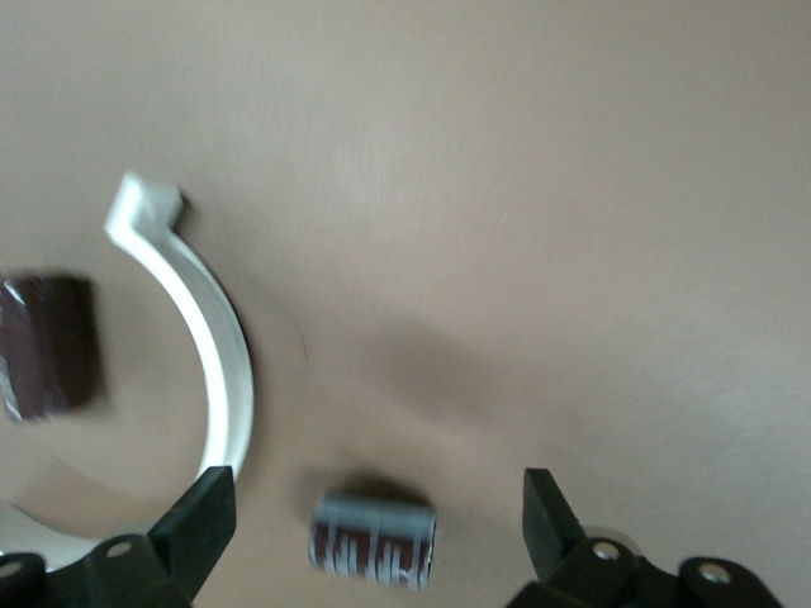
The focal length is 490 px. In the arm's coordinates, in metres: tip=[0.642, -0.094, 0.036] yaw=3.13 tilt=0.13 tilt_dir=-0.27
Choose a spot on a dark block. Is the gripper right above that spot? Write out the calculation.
Dark block: pixel (48, 345)
Where the gripper would land: (398, 450)
Gap right in the image ≈ -0.143 m
Gap up in the image ≈ 0.047 m
Image right, in the arm's axes = (cos(yaw), sin(yaw)) = (cos(3.13), sin(3.13)) = (-1.000, 0.012)
Image up, in the arm's axes = (-sin(yaw), cos(yaw)) = (-0.012, -1.000)
Move = gap right × image right + gap up × image up = -0.143 × (-1.000, 0.012) + 0.047 × (-0.012, -1.000) = (0.142, -0.049) m
Target = tip + move = (0.642, -0.094) + (0.142, -0.049) = (0.784, -0.143) m
Distance to move = √(0.142² + (-0.049)²) = 0.150 m
Lined up (within 0.02 m)? 0.150 ≥ 0.02, so no
